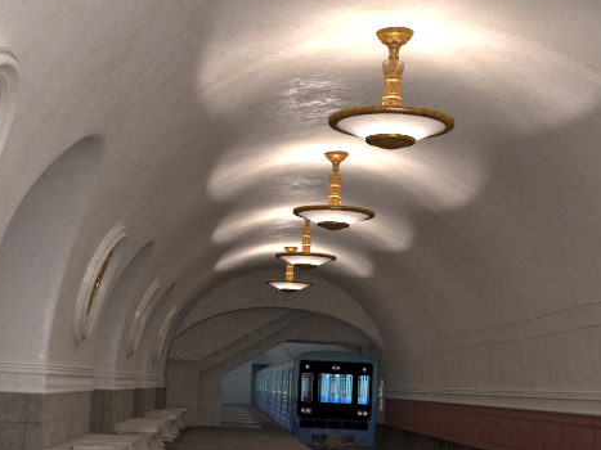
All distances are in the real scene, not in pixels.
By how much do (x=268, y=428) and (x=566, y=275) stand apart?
59.5 feet

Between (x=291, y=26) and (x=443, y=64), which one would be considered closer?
(x=291, y=26)

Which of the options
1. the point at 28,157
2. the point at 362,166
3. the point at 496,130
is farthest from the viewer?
the point at 362,166

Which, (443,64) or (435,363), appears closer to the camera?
(443,64)

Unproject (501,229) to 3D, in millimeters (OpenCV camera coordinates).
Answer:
(2459, 61, 14084)

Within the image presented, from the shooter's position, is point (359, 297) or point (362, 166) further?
point (359, 297)

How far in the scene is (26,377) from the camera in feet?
30.7

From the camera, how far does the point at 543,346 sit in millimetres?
14517

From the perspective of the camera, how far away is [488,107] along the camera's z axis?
35.3ft

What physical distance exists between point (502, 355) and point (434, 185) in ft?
11.5

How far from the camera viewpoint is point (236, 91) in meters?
10.1

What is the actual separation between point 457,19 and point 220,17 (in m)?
2.04

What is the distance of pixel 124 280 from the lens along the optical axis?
15.1 metres

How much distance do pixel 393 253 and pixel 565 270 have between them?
7.42m

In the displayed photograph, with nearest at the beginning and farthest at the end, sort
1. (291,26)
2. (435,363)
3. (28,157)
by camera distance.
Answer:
(28,157)
(291,26)
(435,363)

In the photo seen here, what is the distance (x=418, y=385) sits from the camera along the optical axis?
23963mm

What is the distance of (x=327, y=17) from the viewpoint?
28.8 feet

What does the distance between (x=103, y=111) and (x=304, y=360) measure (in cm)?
2196

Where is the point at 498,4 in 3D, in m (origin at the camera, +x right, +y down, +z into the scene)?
(1.43, -1.59, 8.40)

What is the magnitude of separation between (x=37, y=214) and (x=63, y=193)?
33 cm

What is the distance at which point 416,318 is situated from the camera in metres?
22.6

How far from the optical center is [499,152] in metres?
11.8

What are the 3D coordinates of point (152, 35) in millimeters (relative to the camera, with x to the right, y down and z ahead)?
(-935, -1194, 7253)
